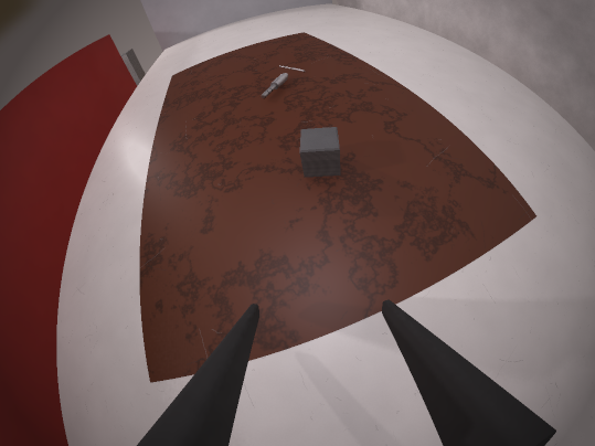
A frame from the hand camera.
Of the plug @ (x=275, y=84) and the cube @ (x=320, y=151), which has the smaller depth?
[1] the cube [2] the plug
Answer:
[1] the cube
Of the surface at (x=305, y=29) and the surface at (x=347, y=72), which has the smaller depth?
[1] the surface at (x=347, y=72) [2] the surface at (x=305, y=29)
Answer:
[1] the surface at (x=347, y=72)
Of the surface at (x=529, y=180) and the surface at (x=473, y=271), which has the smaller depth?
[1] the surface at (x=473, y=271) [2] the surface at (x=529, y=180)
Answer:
[1] the surface at (x=473, y=271)
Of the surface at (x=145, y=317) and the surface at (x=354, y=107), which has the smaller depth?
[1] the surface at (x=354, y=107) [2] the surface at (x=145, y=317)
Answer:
[2] the surface at (x=145, y=317)
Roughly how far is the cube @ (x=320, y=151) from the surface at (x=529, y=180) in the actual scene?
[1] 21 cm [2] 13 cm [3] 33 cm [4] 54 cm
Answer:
[1] 21 cm
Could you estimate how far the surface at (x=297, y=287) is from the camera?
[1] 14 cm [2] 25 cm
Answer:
[1] 14 cm
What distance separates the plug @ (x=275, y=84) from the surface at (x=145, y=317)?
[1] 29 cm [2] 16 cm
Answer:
[1] 29 cm
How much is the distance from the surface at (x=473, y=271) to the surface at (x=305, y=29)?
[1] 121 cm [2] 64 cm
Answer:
[2] 64 cm
